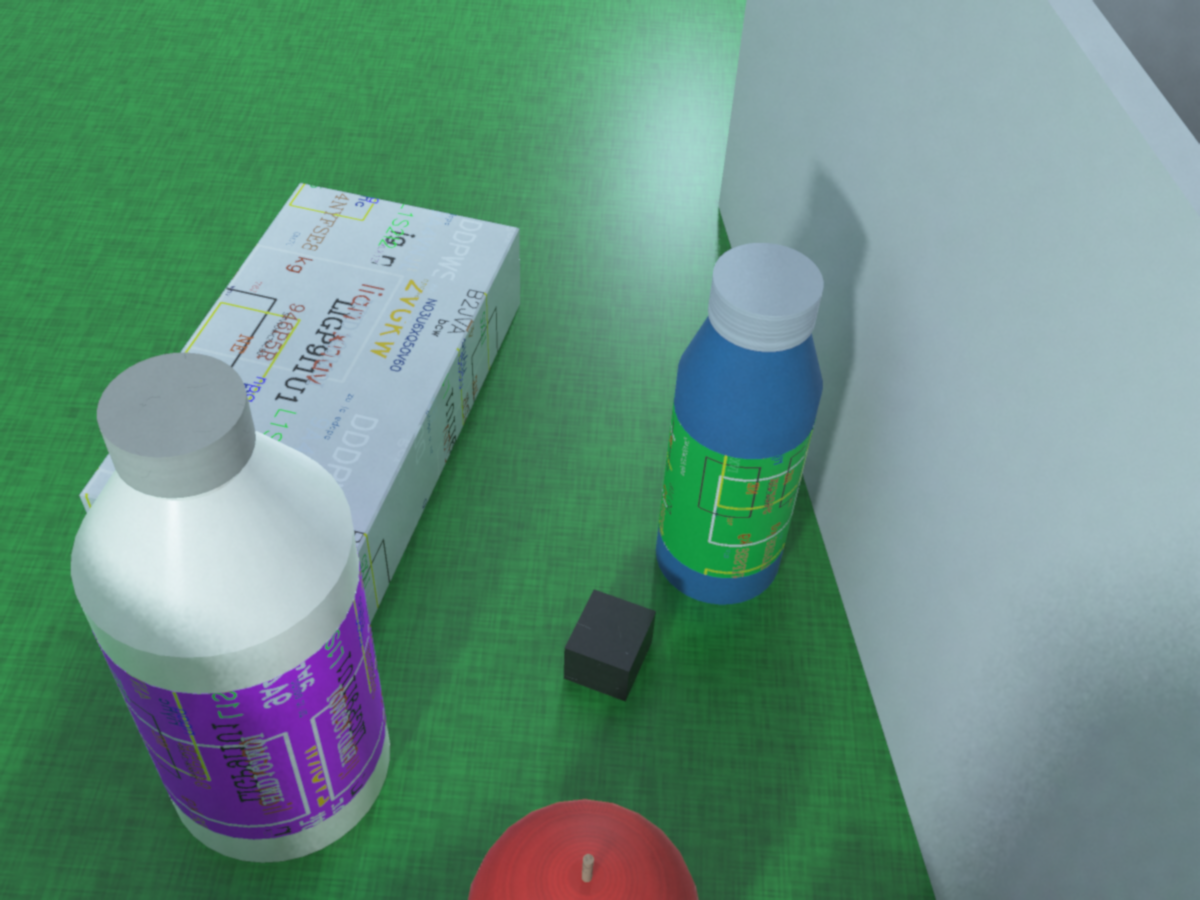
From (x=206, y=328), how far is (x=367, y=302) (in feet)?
0.18

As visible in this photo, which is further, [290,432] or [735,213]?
[735,213]

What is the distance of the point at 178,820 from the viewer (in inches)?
14.43

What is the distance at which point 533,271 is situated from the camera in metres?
0.53

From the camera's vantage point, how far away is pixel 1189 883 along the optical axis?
0.23m

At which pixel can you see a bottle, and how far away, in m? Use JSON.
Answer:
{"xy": [232, 614], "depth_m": 0.278}

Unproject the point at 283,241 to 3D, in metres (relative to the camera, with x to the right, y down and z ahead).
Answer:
(-0.118, -0.078, 0.476)

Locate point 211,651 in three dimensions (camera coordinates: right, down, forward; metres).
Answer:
(-0.085, 0.044, 0.279)

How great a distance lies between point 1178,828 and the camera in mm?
234

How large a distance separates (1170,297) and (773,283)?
133 mm

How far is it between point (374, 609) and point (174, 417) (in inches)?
6.40

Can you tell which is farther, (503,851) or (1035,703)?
(503,851)

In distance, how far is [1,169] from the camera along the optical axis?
56.1 centimetres

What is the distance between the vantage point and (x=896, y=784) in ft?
1.26

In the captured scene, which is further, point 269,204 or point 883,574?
point 269,204

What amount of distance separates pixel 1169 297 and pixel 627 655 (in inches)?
8.21

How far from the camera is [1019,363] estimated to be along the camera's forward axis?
11.16 inches

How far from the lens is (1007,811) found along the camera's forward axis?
0.31 metres
